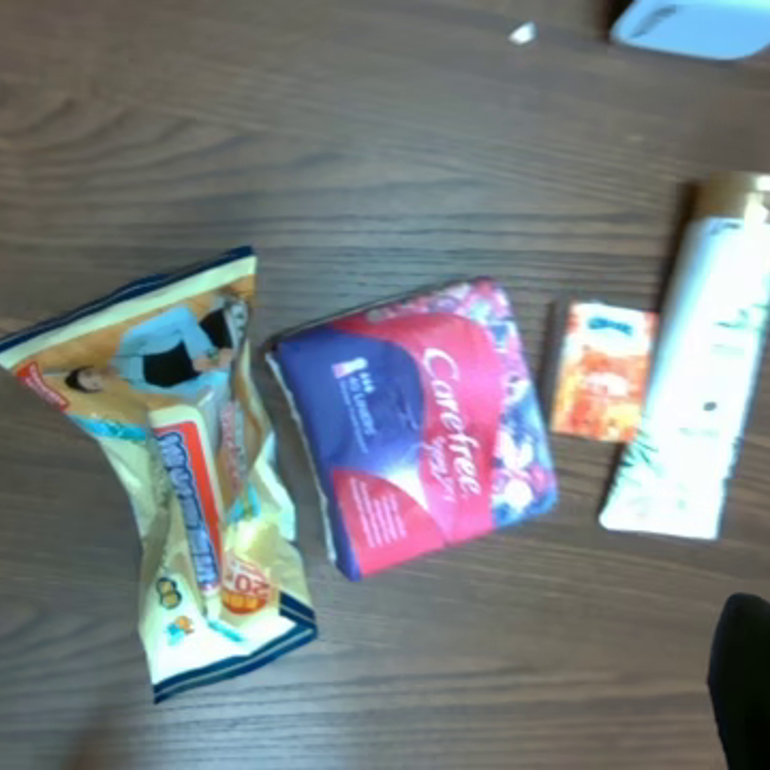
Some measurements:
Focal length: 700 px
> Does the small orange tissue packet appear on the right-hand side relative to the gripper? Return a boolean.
true
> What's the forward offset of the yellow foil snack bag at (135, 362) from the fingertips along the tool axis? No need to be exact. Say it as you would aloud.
two hundred twenty-three millimetres
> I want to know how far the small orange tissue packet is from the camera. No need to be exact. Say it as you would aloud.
three hundred eighty-six millimetres
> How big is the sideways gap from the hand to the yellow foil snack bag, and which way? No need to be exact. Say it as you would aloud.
ninety-two millimetres left
